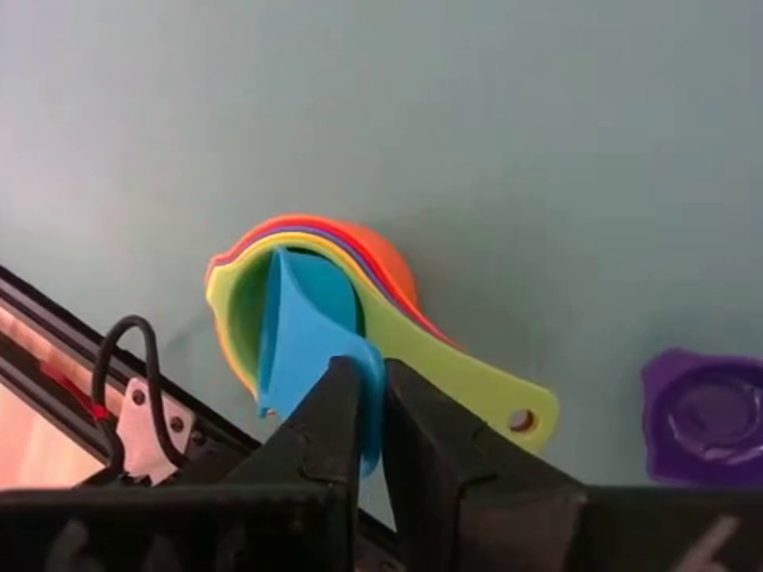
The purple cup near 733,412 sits 16cm from the gripper's fingertips.
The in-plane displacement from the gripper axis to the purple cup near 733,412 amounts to 14cm to the right and 5cm down.
